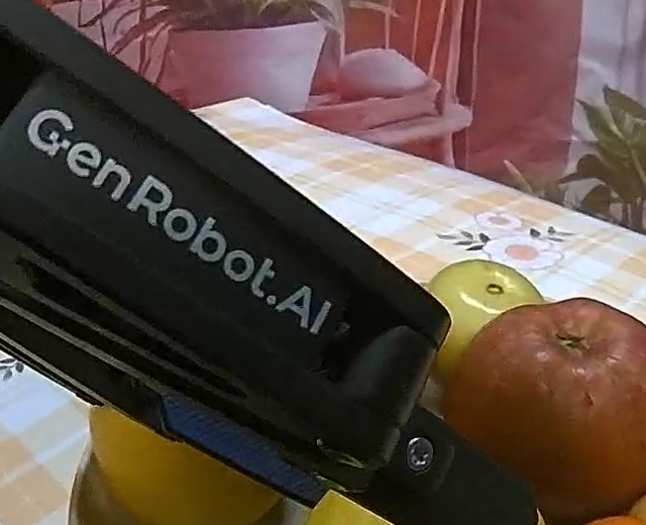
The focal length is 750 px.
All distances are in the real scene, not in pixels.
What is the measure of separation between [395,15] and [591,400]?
576 mm

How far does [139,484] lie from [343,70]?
571 mm

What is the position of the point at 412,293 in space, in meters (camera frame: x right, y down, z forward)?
(0.009, 0.003, 0.079)

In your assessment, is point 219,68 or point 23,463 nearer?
point 23,463

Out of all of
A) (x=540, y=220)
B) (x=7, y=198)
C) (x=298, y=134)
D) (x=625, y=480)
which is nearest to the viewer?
(x=7, y=198)

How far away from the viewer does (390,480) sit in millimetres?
106

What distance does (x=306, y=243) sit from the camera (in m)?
0.073

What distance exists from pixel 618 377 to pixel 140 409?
11.7 cm

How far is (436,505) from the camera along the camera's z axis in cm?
11.1

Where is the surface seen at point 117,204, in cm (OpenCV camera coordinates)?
(-1.9, -0.6, 6.7)

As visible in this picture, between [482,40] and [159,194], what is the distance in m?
0.700

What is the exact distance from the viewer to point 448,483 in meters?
0.111

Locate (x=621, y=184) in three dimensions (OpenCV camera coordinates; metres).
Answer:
(0.329, -0.097, 0.798)

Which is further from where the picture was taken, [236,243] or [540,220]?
[540,220]

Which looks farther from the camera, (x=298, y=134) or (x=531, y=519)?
(x=298, y=134)

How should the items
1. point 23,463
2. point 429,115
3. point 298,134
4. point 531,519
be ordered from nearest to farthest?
point 531,519
point 23,463
point 298,134
point 429,115

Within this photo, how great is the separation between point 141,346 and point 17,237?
2.2 cm

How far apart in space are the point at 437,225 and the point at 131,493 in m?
0.255

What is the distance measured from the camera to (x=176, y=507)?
0.606 feet

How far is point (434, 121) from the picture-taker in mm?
743

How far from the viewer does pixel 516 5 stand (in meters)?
0.698

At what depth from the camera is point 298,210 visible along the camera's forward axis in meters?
0.073

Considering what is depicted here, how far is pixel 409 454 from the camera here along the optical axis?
0.351 feet
